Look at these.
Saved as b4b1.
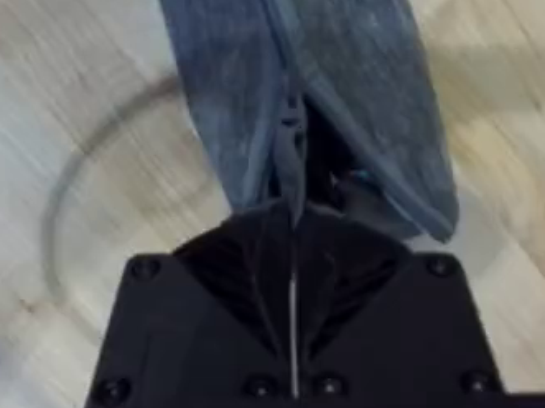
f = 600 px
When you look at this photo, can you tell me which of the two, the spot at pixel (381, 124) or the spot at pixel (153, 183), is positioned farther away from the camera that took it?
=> the spot at pixel (153, 183)
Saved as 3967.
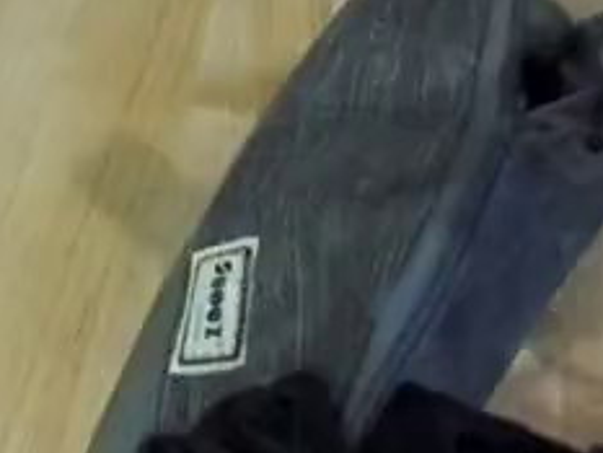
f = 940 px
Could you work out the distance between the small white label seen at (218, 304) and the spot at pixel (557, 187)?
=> 9.2 centimeters
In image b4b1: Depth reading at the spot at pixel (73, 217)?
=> 29.5 centimeters
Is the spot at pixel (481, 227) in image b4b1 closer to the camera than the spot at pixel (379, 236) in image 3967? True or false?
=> false
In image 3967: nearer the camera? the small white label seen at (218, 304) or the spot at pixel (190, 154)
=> the small white label seen at (218, 304)
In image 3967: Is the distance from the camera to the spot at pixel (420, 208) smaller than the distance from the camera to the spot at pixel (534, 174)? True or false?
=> true
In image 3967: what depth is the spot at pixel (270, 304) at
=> 22.3 centimeters
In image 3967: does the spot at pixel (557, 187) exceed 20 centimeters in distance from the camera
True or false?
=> true
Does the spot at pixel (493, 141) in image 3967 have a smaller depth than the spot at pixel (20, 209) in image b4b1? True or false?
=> true
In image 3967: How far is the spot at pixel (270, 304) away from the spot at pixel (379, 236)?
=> 3.0 centimeters
